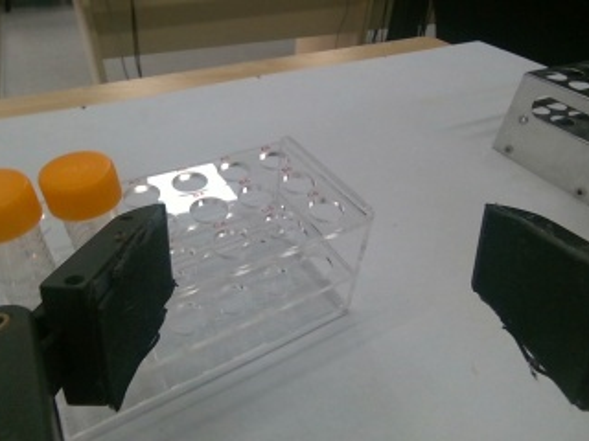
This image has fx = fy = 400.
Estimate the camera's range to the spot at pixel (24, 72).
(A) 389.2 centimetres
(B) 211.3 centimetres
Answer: (B) 211.3 centimetres
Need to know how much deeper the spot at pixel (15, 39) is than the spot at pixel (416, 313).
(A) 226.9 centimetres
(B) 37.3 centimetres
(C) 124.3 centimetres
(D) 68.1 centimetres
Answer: (A) 226.9 centimetres
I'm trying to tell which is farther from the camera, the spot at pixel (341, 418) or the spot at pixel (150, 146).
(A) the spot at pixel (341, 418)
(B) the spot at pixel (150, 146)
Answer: (B) the spot at pixel (150, 146)
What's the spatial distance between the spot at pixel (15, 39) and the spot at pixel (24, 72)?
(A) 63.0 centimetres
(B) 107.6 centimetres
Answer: (A) 63.0 centimetres
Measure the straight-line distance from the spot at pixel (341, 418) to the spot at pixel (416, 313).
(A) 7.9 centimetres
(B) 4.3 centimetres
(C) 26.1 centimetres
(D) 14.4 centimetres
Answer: (A) 7.9 centimetres
